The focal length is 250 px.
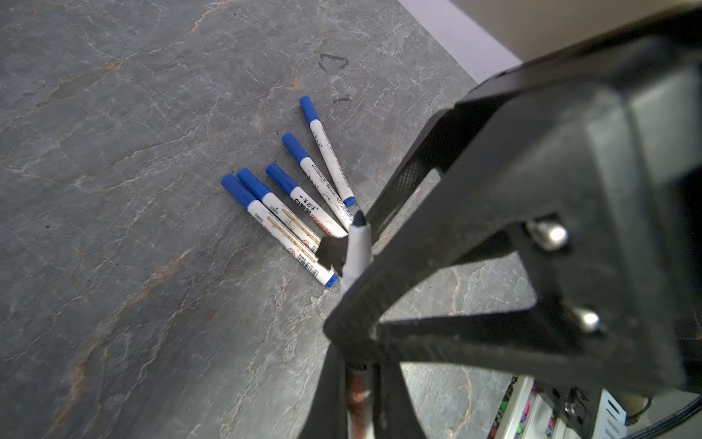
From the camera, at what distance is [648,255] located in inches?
1.66

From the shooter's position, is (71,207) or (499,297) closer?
(71,207)

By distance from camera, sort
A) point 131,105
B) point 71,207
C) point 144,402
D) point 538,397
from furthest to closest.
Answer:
point 538,397, point 131,105, point 71,207, point 144,402

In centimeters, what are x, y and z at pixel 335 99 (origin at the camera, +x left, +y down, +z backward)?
(2.6, -14.3, -32.5)

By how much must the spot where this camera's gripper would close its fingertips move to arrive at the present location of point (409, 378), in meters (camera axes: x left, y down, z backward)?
(-0.051, 0.089, -0.133)

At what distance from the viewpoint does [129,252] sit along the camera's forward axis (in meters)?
0.197

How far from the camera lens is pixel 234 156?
0.253 meters

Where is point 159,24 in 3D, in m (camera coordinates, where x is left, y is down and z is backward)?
(0.225, -0.205, -0.282)

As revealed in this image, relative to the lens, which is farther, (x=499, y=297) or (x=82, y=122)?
(x=499, y=297)

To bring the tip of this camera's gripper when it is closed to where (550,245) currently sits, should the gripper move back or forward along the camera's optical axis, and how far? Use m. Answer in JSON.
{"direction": "back", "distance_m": 0.043}

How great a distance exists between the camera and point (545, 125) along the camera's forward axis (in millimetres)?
41

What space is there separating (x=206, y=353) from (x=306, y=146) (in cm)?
20.6

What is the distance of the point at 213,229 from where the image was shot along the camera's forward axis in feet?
0.728

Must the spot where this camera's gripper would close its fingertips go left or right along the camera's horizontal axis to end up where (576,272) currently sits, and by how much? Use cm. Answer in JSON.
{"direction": "right", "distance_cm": 4.6}

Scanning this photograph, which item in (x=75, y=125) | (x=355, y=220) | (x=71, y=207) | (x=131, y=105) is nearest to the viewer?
(x=355, y=220)

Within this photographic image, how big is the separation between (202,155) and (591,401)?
47.5 cm

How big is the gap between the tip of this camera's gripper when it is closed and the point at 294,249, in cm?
14.4

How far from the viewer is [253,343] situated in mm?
200

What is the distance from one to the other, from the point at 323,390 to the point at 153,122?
0.935ft

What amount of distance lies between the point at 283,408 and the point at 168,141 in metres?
0.246

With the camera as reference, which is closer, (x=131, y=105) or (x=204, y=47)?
(x=131, y=105)

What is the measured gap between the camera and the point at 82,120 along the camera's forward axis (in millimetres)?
221

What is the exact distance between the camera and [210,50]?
0.955ft

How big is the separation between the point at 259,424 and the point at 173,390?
0.065 metres

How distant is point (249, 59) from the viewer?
304mm

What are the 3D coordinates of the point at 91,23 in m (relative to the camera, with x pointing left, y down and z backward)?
(0.276, -0.187, -0.257)

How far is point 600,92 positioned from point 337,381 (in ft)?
0.277
